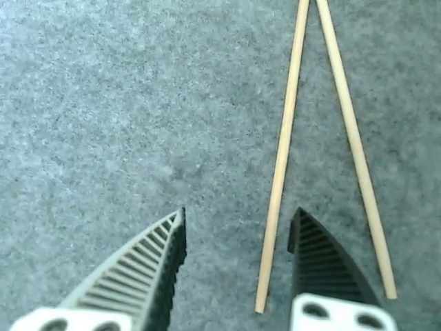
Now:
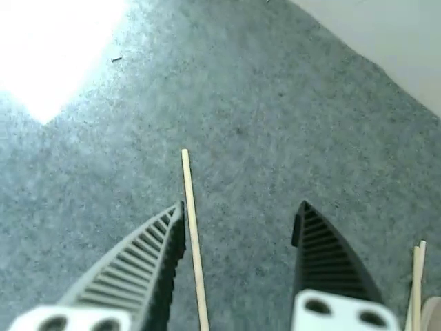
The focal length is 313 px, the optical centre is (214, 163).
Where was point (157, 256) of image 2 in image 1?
on the gripper
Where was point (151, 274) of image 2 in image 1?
on the gripper
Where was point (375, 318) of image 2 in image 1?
on the gripper
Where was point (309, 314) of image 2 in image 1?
on the gripper
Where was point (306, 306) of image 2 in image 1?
on the gripper
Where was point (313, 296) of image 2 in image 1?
on the gripper
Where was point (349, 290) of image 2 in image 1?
on the gripper
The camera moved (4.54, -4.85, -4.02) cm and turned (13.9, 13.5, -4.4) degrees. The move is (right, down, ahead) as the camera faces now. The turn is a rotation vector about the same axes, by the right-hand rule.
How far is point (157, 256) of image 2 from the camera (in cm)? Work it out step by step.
Same point in image 1: it moves with the camera, so can't triangulate
Estimated depth ≈ 9.8 cm
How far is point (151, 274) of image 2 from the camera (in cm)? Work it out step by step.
Same point in image 1: it moves with the camera, so can't triangulate
Estimated depth ≈ 9.1 cm
